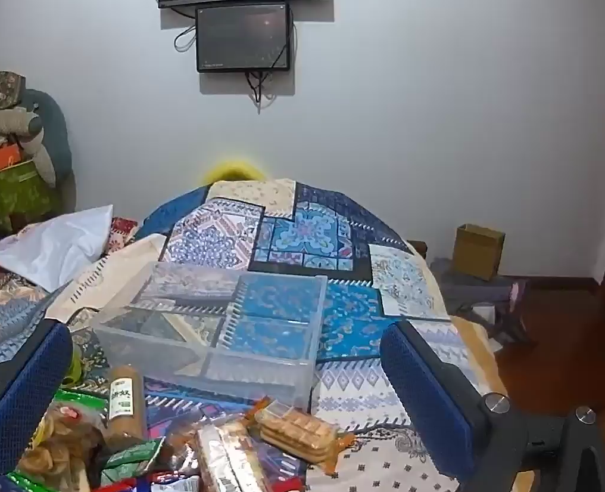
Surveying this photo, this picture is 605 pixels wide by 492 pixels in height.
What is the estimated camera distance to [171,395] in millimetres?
367

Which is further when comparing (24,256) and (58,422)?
(24,256)

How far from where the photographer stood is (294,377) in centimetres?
34.8

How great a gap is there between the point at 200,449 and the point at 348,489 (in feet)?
0.43

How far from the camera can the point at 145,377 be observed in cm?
38.7

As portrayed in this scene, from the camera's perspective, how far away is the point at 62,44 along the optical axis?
4.458 feet

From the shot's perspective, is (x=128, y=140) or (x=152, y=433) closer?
(x=152, y=433)

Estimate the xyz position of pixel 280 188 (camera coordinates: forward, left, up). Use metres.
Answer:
(0.870, 0.052, 0.137)

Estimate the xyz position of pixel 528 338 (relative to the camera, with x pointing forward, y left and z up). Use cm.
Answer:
(134.1, -99.6, -39.9)

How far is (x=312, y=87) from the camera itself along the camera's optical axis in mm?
1441

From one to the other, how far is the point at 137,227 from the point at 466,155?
137.8cm

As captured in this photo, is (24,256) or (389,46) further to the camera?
(389,46)

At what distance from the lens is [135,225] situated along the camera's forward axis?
1.05 m

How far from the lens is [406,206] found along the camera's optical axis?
1.63m

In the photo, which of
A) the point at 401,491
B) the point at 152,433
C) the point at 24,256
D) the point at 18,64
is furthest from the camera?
the point at 18,64

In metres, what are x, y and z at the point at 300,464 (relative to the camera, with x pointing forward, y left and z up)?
(0.296, -0.008, -0.198)

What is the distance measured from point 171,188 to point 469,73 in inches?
58.37

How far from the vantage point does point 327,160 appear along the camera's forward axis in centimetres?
157.1

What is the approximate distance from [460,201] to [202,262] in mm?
1331

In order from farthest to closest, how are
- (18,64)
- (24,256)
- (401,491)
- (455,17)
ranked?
(18,64), (455,17), (24,256), (401,491)

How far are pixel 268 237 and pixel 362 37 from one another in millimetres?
1079

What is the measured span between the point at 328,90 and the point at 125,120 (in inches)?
37.47

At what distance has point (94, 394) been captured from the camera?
0.35 meters
